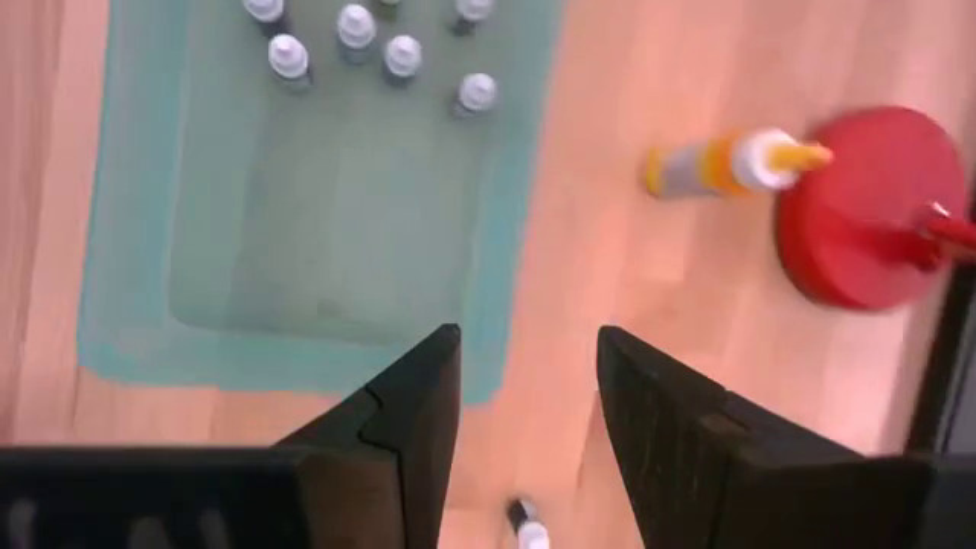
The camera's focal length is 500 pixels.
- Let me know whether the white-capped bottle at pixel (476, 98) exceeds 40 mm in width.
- no
